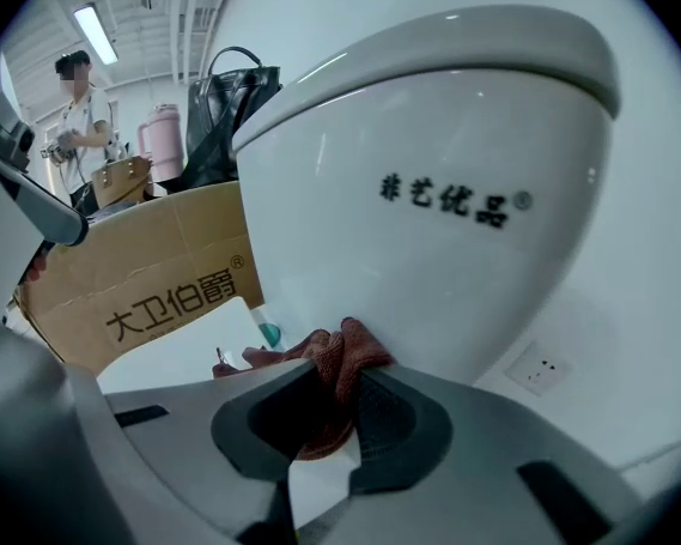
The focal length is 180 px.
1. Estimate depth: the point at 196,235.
31.5 cm
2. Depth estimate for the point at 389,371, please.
8.7 cm
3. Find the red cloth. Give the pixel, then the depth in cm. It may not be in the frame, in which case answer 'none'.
348,345, 10.4 cm
